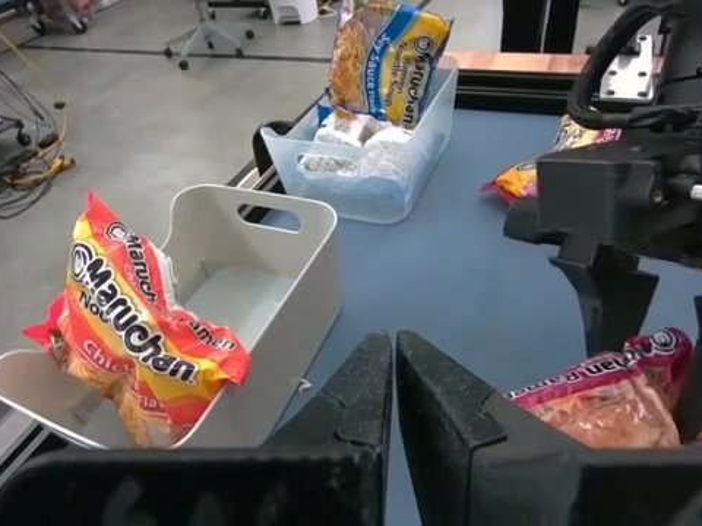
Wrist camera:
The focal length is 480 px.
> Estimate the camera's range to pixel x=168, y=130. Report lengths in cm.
I'd estimate 262 cm.
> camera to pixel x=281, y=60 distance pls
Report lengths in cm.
Roughly 320 cm from the viewpoint.
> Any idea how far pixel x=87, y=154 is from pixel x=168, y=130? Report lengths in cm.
About 45 cm, straight-line.
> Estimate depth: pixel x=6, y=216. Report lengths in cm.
Roughly 217 cm.
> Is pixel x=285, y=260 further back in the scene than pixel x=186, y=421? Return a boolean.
true
